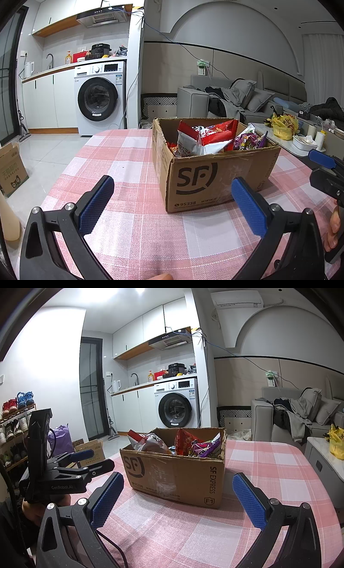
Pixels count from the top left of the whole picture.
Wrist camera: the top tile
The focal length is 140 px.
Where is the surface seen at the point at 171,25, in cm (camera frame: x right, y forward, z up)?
(-2.1, 178.7, 189.9)

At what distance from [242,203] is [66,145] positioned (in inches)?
89.44

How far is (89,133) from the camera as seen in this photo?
1.910m

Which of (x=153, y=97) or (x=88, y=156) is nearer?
(x=88, y=156)

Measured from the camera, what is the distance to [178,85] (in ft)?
7.485

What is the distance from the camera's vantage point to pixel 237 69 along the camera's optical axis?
226.9 cm

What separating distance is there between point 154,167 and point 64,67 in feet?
7.916

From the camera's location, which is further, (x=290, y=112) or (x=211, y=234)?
(x=290, y=112)

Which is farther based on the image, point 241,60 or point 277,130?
point 241,60

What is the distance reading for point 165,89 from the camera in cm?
229.4

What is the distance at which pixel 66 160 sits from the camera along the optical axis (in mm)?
1361

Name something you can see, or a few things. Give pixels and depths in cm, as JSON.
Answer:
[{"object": "snack-filled box", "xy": [212, 173], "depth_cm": 21.3}, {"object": "checked table", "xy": [130, 167], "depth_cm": 37.1}]

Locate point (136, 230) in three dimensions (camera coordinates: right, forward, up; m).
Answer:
(-0.060, 0.199, -0.154)

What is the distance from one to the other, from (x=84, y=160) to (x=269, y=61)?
3612 millimetres

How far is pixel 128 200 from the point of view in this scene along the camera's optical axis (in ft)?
0.859

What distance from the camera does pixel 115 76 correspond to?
1615 millimetres

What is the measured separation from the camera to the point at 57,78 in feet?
5.300

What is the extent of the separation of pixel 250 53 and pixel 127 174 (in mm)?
3112
